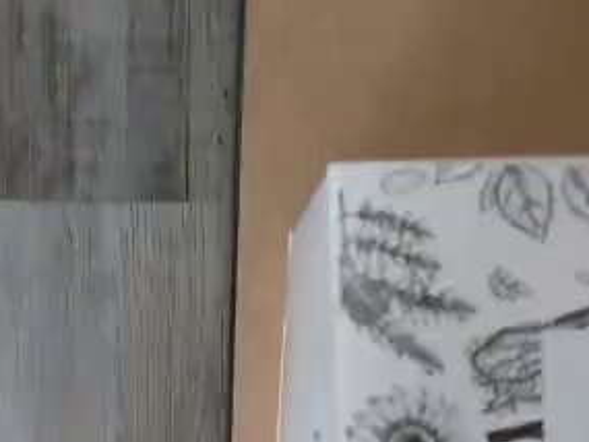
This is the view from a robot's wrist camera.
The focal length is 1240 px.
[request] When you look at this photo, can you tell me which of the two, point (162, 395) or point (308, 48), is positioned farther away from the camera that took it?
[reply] Looks like point (162, 395).
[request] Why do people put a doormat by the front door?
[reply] It catches dirt and water from shoes before they reach the floors inside.
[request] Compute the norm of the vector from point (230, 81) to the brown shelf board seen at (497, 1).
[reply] Best guess: 105 mm.
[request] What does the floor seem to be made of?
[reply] It seems to be made of wood or wood-look planks.
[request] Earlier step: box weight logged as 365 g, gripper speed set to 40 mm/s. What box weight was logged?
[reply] 365 g
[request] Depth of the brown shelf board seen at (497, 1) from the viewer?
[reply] 343 mm, roughly.
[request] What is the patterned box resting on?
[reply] It appears to rest on a plain brown surface.
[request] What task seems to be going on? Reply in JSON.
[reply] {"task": "approaching or handling a white box with leaf drawings", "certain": false}
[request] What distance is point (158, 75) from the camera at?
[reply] Around 413 mm.
